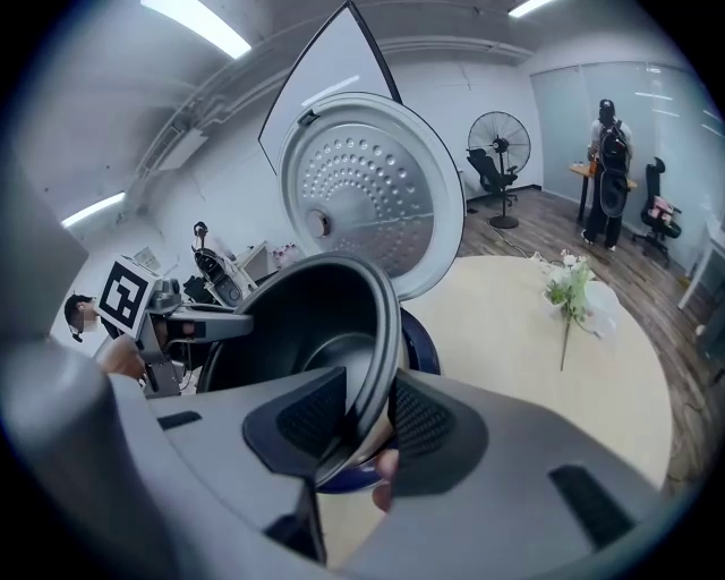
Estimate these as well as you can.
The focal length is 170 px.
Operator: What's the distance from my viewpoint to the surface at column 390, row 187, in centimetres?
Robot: Roughly 15.9 centimetres.
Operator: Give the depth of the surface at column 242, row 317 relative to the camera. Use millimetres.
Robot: Estimated at 166 millimetres.
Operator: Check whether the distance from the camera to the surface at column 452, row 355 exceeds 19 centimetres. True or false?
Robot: true
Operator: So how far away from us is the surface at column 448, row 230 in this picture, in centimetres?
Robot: 14.7 centimetres from the camera.
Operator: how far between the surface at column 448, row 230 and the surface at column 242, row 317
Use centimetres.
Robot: Roughly 23.5 centimetres in a straight line.
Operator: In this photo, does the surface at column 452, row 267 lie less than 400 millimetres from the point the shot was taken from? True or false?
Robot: false
